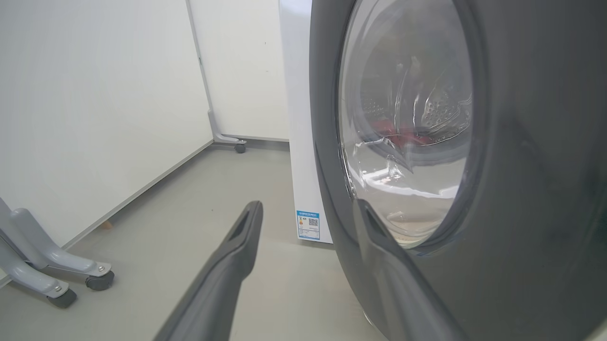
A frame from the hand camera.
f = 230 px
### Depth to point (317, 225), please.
about 65.6 cm

